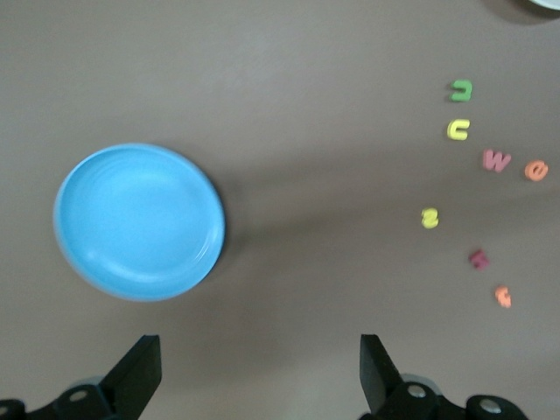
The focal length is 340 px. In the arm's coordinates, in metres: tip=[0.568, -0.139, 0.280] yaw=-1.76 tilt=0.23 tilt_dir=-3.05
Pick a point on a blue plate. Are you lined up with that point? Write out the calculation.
Blue plate: pixel (138, 218)
Where the gripper would land: (259, 194)
Gap right in the image: about -0.151 m
Gap up in the image: about -0.022 m
Image right, in the arm's axes = (cos(yaw), sin(yaw)) = (cos(-1.76), sin(-1.76)) = (-0.188, -0.982)
Image up, in the arm's axes = (-sin(yaw), cos(yaw)) = (0.982, -0.188)
Move = gap right * image right + gap up * image up = -0.151 * (-0.188, -0.982) + (-0.022) * (0.982, -0.188) = (0.007, 0.152) m
New position = tip + move = (0.568, -0.139) + (0.007, 0.152) = (0.575, 0.013) m
Length of the move = sqrt(0.007^2 + 0.152^2) = 0.152 m
Lined up (within 0.02 m)? 0.152 >= 0.02, so no
